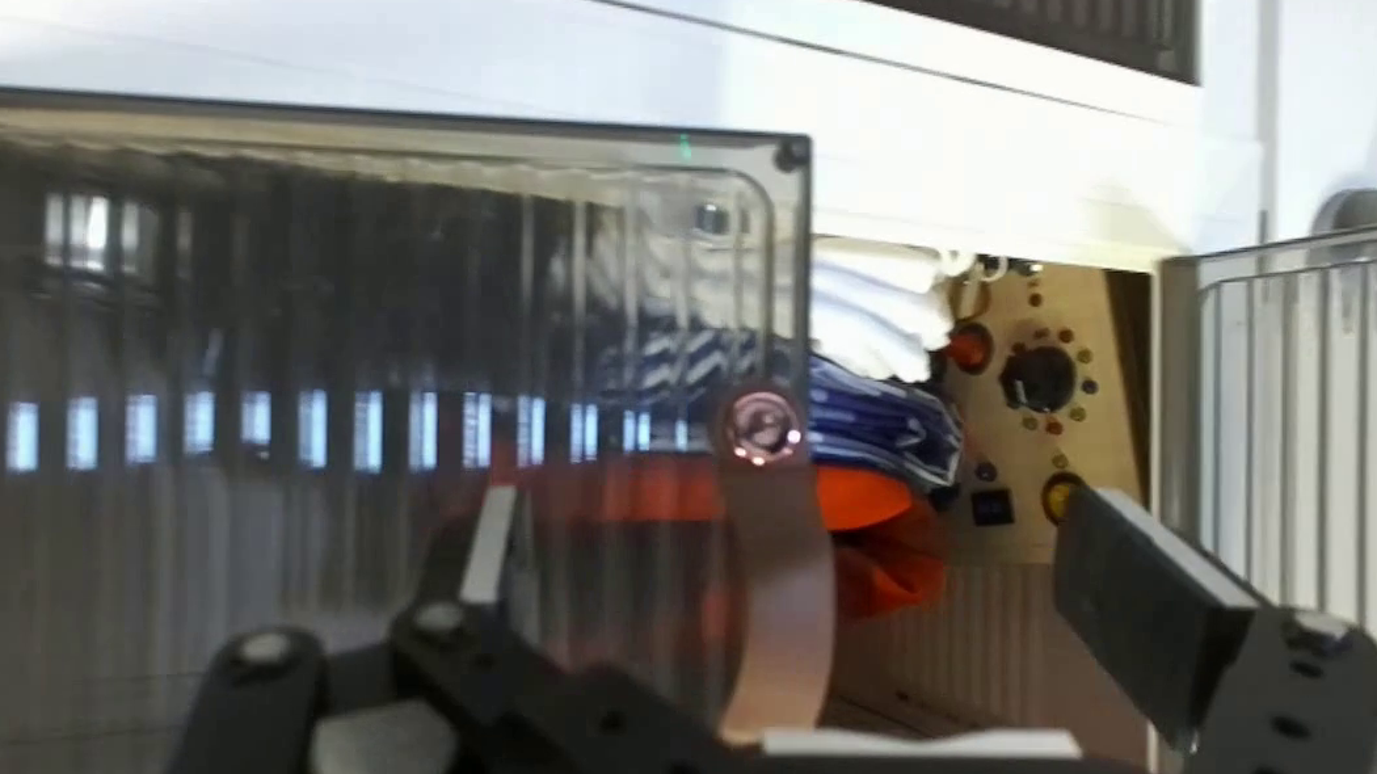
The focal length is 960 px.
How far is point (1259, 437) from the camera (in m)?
0.320
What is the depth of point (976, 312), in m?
0.433
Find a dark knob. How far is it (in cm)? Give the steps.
Position in the image: (1035, 377)
Opposite edges: (1001, 379), (1076, 379)
Span in the image = 1076 - 1001 = 75 px
Physical span: about 3.1 cm
Depth = focal length * physical span / span in the image = 960 * 3.1 / 75 = 39.7 cm
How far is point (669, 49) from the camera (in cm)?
27.6
